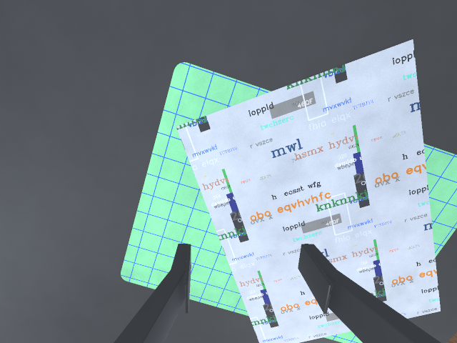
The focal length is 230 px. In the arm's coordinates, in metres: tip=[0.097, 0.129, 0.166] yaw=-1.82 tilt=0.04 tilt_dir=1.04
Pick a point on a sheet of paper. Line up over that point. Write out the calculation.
Sheet of paper: pixel (322, 191)
Going straight down, the gripper lands at: (233, 205)
Gap right in the picture ≈ 0.087 m
Gap up in the picture ≈ 0.018 m
Picture right, in the arm's axes = (cos(yaw), sin(yaw)) = (cos(-1.82), sin(-1.82)) = (-0.247, -0.969)
Picture up, in the arm's axes = (-sin(yaw), cos(yaw)) = (0.969, -0.247)
Move = gap right · picture right + gap up · picture up = 0.087 · (-0.247, -0.969) + 0.018 · (0.969, -0.247) = (-0.004, -0.089) m
Target = tip + move = (0.097, 0.129) + (-0.004, -0.089) = (0.093, 0.040) m
Length of the move = √((-0.004)² + (-0.089)²) = 0.089 m
Lined up before moving (within 0.02 m)? 0.089 ≥ 0.02, so no
